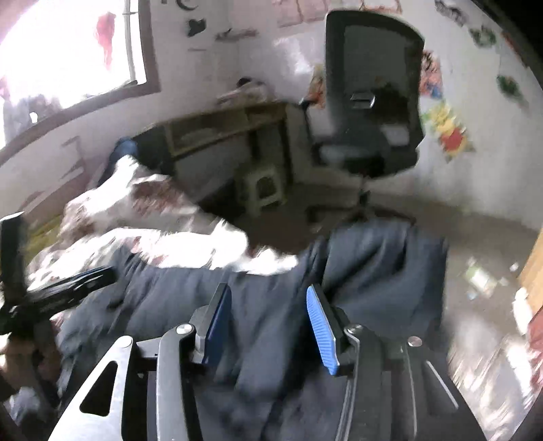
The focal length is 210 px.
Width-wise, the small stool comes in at 0.3 meters.
